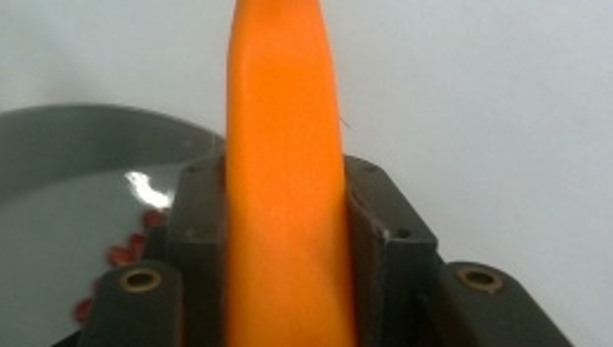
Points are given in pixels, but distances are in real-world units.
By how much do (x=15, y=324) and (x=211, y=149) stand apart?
0.341ft

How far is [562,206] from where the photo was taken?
0.235 m

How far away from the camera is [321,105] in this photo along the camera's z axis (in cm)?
9.9

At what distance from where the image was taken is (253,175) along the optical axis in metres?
0.091

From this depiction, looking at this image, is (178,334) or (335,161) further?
(335,161)

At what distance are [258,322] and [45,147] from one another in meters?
0.158

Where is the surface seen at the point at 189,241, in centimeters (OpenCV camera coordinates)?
(-1.8, 1.0, 7.5)

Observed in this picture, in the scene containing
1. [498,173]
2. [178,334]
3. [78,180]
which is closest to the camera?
[178,334]

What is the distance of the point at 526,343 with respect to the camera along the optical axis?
62mm

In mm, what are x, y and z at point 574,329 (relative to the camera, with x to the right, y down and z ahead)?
(99, 58, 208)

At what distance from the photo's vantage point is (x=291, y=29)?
0.352 ft

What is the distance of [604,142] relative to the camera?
255mm

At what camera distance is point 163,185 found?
221 mm

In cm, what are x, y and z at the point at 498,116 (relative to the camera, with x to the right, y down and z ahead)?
(8.9, -2.7, 25.7)

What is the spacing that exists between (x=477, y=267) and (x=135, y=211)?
0.167m

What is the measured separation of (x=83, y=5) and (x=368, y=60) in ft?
0.527

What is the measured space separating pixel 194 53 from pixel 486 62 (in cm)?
14.9

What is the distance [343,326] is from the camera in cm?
8.4

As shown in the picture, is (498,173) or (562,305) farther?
(498,173)

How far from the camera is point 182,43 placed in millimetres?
264

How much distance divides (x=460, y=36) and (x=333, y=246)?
22.6 centimetres

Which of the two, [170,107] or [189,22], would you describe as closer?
[170,107]

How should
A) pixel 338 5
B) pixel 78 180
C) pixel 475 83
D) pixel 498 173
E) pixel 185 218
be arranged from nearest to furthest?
pixel 185 218 < pixel 78 180 < pixel 498 173 < pixel 475 83 < pixel 338 5
